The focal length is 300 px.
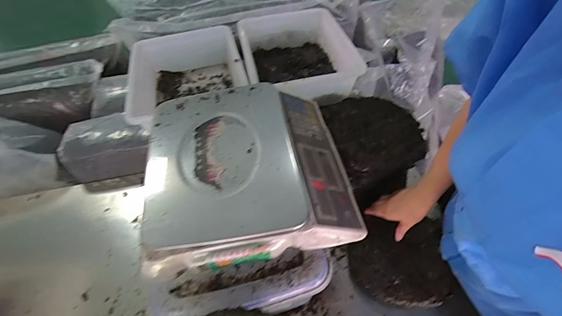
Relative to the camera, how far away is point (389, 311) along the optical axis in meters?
0.600

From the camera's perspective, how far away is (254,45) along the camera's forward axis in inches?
40.00

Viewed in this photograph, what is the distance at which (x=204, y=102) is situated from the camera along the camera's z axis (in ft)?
1.938

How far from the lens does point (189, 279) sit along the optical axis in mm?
486

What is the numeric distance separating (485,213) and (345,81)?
59.3 centimetres

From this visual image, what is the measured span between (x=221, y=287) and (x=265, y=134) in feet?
0.854

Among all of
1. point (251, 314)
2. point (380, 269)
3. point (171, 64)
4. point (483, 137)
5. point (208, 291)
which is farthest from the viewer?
point (171, 64)

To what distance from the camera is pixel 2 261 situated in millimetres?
735

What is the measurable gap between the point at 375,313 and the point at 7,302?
33.75 inches

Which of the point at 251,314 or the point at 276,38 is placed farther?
the point at 276,38

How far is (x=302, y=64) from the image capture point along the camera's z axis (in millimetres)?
950

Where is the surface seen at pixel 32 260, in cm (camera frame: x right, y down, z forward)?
(-63.7, 26.3, 77.5)

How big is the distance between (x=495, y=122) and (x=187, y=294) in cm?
46.9

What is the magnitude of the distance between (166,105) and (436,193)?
1.740 feet

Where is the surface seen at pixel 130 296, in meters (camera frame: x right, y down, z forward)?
(-0.314, 0.290, 0.633)

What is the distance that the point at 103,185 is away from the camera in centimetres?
82.8

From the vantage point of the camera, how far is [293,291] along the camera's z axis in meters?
0.483

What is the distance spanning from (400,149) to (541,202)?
18.28 inches

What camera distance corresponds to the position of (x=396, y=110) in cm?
71.5

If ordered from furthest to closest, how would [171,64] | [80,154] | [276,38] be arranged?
[276,38] > [171,64] > [80,154]

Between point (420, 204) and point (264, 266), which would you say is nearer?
point (264, 266)

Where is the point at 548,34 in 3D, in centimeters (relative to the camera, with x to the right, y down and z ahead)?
(19.5, -9.0, 22.1)

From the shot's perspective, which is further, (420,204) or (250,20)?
(250,20)
